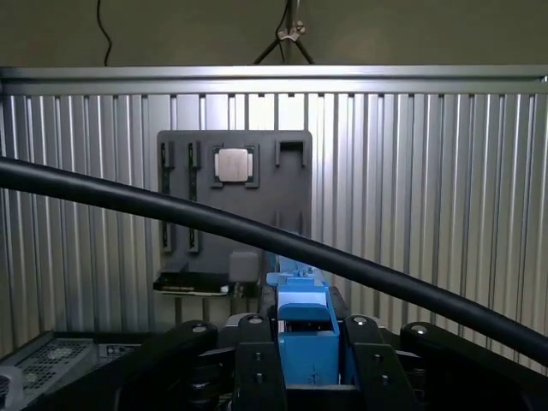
Compare the depth of pixel (45,162) and pixel (209,373); which is closer to the camera?

Pixel (209,373).

Depth to pixel (365,329), please. I need it in cm. Roughly is fine.

About 11 centimetres.

Quick one: pixel (218,360) or pixel (448,145), which is farther out from the camera?

Pixel (448,145).

